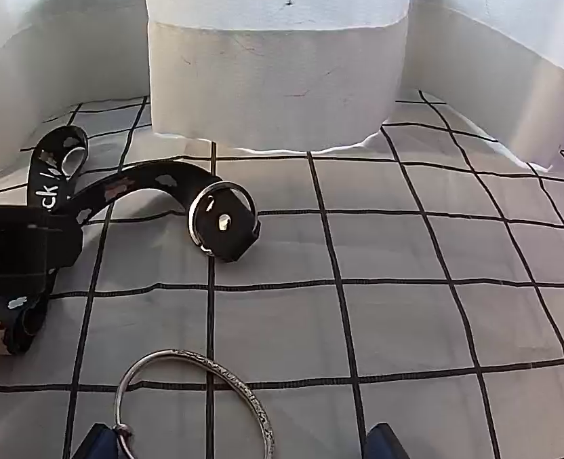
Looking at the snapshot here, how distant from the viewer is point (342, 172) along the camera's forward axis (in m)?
0.20

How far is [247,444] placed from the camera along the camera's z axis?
109 millimetres

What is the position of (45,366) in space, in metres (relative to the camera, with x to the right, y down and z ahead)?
(-0.081, 0.043, 0.121)

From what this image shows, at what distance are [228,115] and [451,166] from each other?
0.12m

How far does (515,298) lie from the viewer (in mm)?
155

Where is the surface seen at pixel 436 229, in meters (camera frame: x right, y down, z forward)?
(0.069, -0.003, 0.179)

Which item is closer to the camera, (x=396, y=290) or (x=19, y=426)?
(x=19, y=426)

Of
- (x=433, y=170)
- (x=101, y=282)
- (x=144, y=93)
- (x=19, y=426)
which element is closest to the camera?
(x=19, y=426)

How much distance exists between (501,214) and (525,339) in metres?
0.07

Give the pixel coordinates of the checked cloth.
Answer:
[443,347]

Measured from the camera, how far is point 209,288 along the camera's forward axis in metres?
0.15

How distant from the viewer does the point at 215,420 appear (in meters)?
0.11

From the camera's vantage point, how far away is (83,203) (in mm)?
154

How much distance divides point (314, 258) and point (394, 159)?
85mm

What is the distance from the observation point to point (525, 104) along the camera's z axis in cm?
20.6

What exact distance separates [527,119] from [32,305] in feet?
0.86

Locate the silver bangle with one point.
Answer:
(196, 426)

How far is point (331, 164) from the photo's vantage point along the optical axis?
8.07 inches

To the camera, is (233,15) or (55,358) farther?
(233,15)
